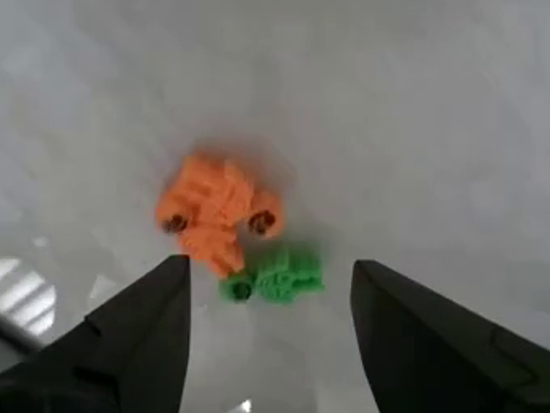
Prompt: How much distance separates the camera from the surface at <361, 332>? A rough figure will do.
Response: I'd estimate 10 cm.

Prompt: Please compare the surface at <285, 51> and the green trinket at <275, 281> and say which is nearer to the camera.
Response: The closer one is the surface at <285, 51>.

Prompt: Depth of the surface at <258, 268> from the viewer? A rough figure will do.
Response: The depth is 17 cm.

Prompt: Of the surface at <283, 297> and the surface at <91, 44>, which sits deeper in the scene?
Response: the surface at <283, 297>

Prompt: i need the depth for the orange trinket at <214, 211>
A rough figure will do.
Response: The orange trinket at <214, 211> sits about 15 cm away.

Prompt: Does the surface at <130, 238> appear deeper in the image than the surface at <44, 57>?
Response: Yes.

